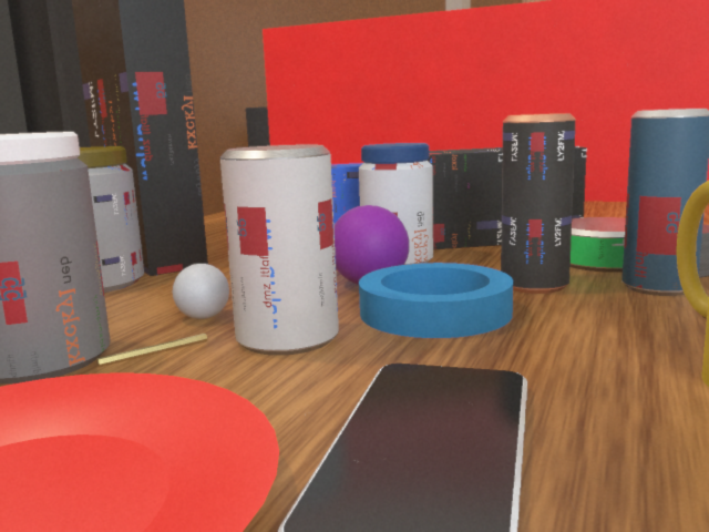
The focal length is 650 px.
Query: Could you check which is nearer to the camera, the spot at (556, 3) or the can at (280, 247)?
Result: The can at (280, 247).
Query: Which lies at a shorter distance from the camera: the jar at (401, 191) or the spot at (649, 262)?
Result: The spot at (649, 262).
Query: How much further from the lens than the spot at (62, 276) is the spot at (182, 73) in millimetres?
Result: About 227 mm.
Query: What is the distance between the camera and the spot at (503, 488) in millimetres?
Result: About 233 mm.
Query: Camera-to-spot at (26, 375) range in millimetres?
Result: About 360 mm.
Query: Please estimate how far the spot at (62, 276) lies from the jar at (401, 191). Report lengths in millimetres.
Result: About 303 mm.
